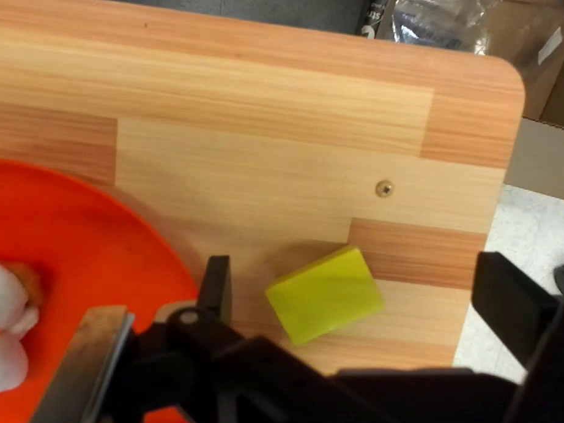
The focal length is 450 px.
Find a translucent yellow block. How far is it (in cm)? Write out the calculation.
Location: (323, 295)
Endpoints: (278, 318), (370, 274)
Apparent span = √((370 − 278)² + (318 − 274)²) = 102 px
Physical span ≈ 4.5 cm
Depth = focal length × physical span ÷ apparent span = 450 × 4.5 ÷ 102 = 19.9 cm
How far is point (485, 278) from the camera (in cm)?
15.3
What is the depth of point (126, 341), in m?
0.105
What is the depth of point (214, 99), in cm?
19.6
